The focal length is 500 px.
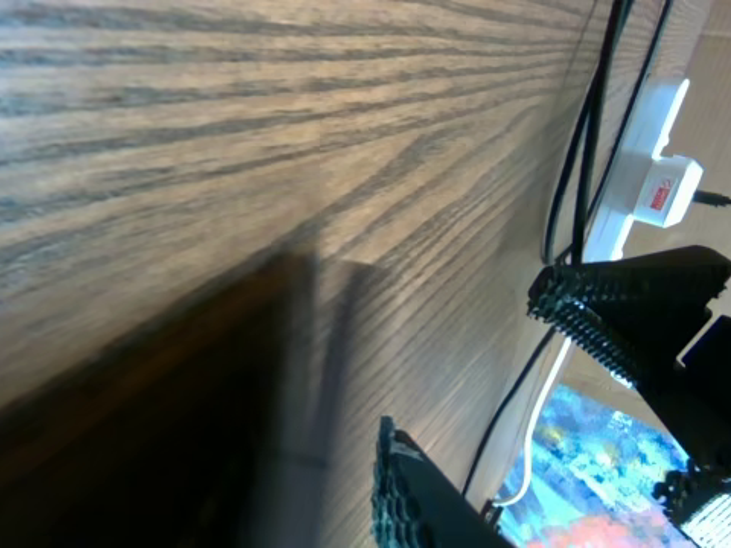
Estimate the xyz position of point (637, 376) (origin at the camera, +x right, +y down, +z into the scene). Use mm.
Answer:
(120, 46, 230)

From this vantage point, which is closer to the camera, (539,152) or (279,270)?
(279,270)

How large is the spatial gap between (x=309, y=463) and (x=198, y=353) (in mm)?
64

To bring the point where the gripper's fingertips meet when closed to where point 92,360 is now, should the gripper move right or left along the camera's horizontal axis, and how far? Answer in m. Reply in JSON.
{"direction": "left", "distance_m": 0.024}

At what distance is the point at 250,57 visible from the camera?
0.063 meters

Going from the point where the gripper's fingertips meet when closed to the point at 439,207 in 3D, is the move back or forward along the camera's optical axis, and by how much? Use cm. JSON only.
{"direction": "forward", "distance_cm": 4.2}

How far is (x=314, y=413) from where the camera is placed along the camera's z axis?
117 mm

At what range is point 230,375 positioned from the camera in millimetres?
84

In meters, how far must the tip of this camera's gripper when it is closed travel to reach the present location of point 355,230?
0.044

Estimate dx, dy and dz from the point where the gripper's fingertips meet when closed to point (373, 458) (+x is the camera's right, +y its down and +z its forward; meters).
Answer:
(0.012, 0.029, 0.074)

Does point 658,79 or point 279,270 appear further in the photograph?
point 658,79

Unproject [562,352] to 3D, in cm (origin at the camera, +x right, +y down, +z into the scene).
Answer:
(20.8, 8.4, 54.6)

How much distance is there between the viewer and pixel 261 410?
96 millimetres

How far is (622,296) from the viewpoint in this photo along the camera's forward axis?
0.210 m

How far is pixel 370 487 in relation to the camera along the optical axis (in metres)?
0.178

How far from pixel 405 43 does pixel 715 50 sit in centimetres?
78.6

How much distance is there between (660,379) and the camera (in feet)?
0.747

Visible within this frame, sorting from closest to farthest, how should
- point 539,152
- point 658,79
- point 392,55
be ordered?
point 392,55, point 539,152, point 658,79

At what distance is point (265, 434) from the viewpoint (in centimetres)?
10.1

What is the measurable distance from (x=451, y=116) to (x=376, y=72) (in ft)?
0.125

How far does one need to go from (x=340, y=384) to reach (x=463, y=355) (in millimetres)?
111

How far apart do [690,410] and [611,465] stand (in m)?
0.887

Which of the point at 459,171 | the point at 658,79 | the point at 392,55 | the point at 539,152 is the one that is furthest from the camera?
the point at 658,79

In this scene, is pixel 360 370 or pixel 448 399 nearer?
pixel 360 370

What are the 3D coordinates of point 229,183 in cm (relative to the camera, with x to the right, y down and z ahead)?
(-1.9, -1.3, 6.8)

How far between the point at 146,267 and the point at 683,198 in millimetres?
447

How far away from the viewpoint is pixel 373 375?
0.459 feet
